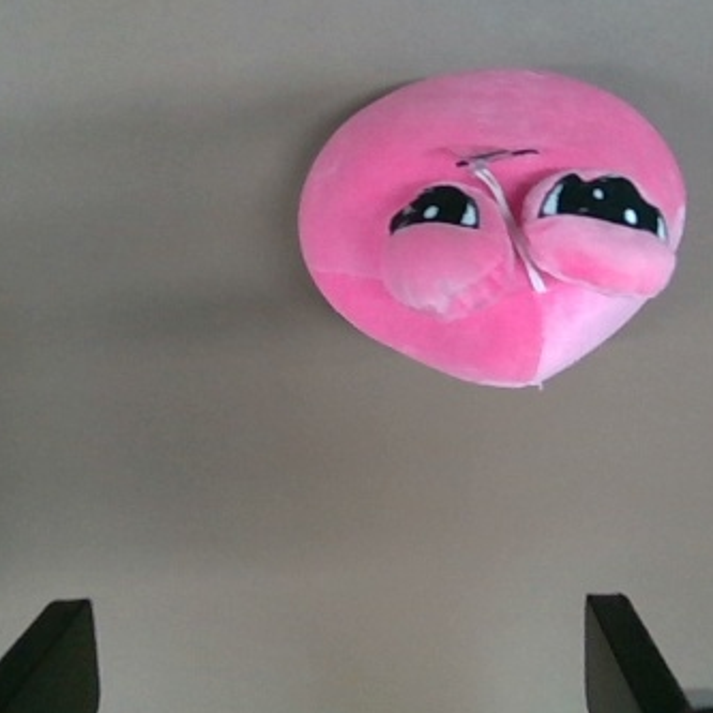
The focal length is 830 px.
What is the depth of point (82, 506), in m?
0.549
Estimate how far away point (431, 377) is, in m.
0.510
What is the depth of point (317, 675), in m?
0.593
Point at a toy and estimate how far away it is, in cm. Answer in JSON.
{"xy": [489, 223], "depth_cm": 29.8}
